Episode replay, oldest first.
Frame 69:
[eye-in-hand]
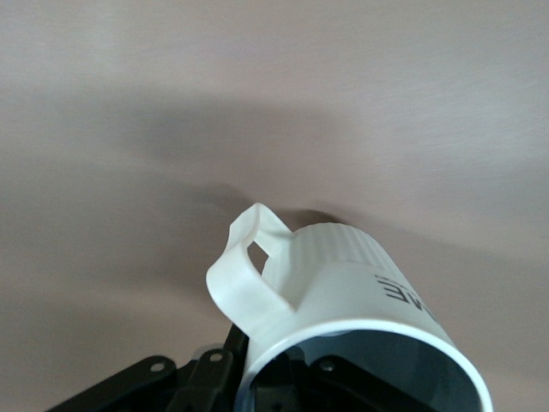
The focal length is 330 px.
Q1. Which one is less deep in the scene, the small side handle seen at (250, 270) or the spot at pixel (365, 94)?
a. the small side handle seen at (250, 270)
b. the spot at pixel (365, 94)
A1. a

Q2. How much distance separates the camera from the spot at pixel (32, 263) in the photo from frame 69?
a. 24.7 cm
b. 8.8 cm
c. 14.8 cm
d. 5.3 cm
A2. a

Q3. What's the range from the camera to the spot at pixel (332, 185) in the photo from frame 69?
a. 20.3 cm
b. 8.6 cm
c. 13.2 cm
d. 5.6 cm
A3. a

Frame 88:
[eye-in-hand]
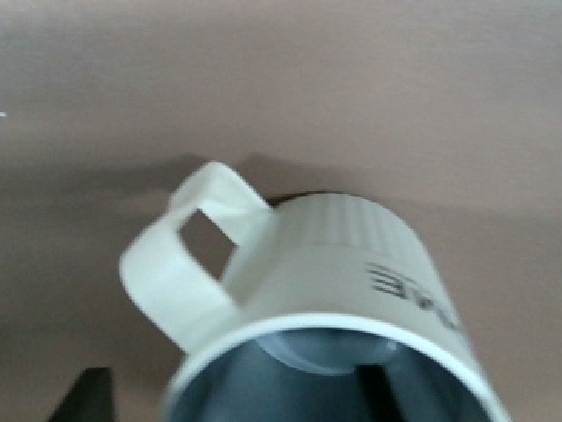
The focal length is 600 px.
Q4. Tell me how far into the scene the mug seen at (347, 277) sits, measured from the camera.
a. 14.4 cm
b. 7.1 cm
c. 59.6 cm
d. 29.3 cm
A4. a

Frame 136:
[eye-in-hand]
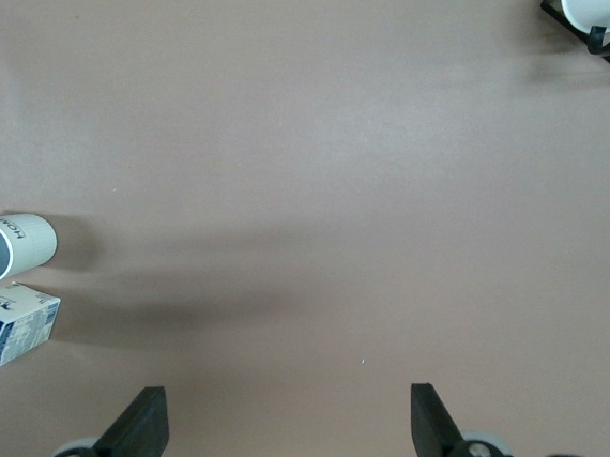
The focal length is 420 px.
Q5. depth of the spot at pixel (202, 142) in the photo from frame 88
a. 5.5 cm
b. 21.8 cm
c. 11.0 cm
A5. b

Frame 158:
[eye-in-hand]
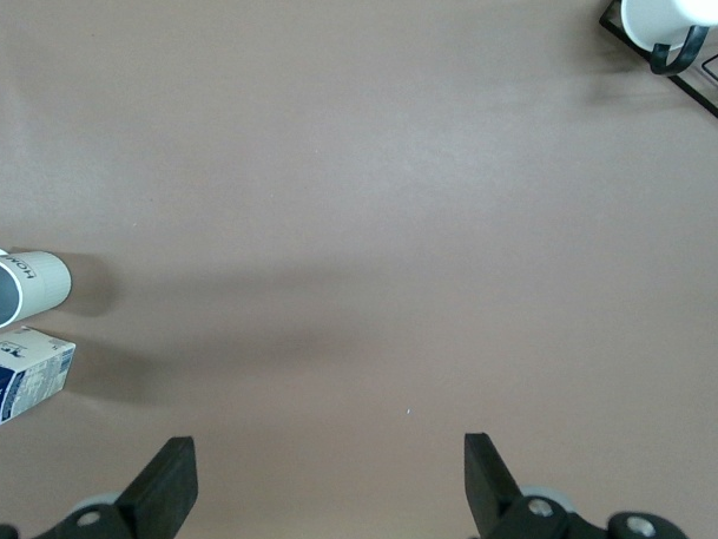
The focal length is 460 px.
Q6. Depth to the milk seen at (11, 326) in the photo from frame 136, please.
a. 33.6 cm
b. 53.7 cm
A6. b

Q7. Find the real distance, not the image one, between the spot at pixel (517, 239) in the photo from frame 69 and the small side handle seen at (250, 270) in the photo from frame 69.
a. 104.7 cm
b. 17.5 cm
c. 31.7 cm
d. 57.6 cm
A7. b

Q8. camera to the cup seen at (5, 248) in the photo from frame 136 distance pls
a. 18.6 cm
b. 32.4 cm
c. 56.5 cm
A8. c

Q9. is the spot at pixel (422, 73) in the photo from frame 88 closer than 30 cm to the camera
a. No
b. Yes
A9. b

